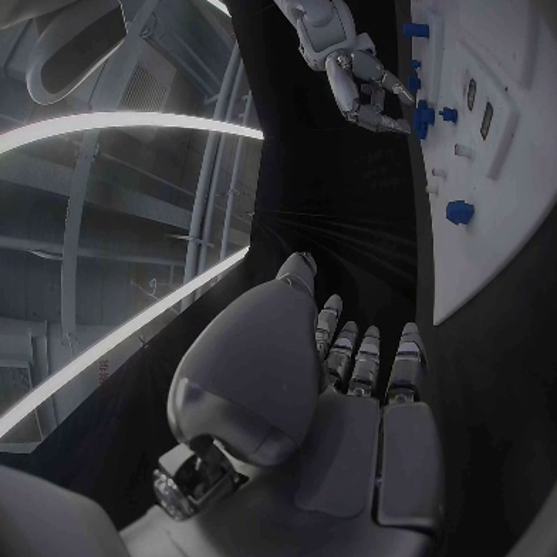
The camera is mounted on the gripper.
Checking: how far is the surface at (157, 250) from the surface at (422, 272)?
251.4cm
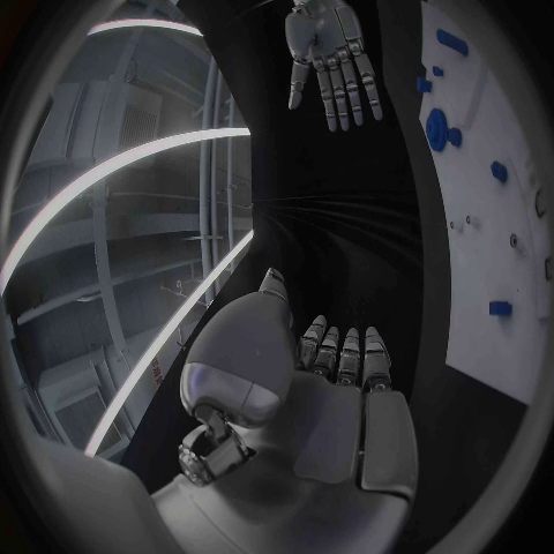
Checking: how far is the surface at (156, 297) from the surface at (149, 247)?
58.0cm
